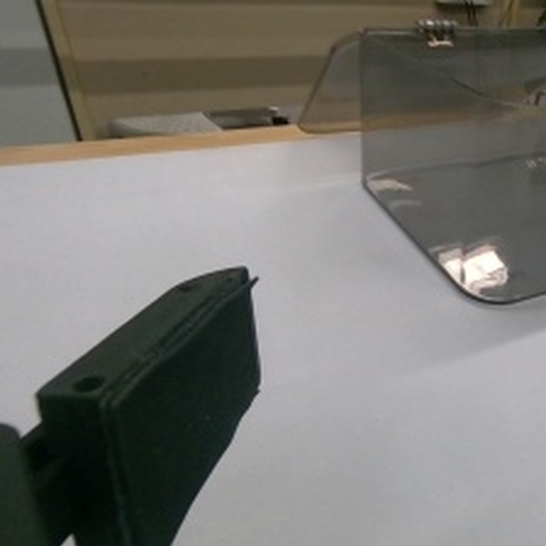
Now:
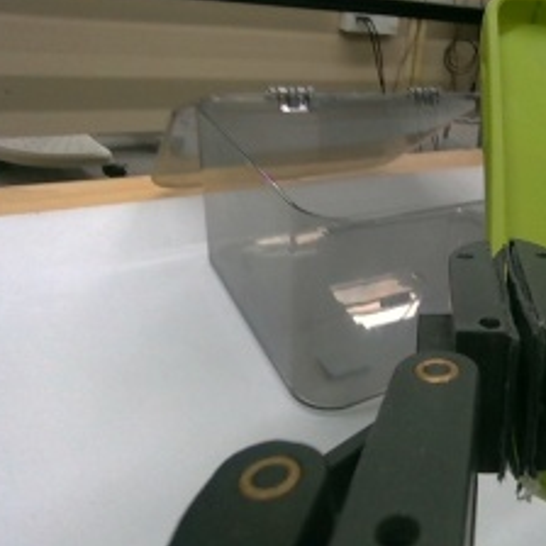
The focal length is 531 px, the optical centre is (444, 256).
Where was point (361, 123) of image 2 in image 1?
[499, 58]
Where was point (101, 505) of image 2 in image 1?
[313, 363]
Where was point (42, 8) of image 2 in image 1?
out of view
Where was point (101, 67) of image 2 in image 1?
[220, 47]
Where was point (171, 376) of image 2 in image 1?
[350, 273]
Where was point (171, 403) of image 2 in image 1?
[354, 293]
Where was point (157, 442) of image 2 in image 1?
[349, 321]
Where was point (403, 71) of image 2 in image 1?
hidden
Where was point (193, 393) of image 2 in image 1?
[371, 287]
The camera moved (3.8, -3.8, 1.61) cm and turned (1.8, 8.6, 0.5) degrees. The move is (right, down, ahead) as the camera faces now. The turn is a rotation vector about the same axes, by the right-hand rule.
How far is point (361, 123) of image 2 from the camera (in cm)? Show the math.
Same point in image 1: (499, 58)
Lens distortion: small
With the camera's turn undone = (499, 58) rotated by (-1.8, -8.6, -0.5) degrees = (417, 77)
Parallax in x = 417 - 361 = 56 px
Pixels from centre = 417 - 444 = -27 px
Depth = (focal length * move right - pixels from centre * move ahead) / parallax = (531 * 3.8 - (-27) * 1.61) / 56 = (2017.8 - (-43.47)) / 56 = 2061.27 / 56 = 36.8 cm
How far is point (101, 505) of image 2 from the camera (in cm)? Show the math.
Same point in image 1: (313, 363)
Lens distortion: small
With the camera's turn undone = (313, 363) rotated by (-1.8, -8.6, -0.5) degrees = (224, 388)
Parallax in x = 224 - 101 = 123 px
Pixels from centre = 224 - 444 = -220 px
Depth = (focal length * move right - pixels from centre * move ahead) / parallax = (531 * 3.8 - (-220) * 1.61) / 123 = (2017.8 - (-354.2)) / 123 = 2372 / 123 = 19.3 cm
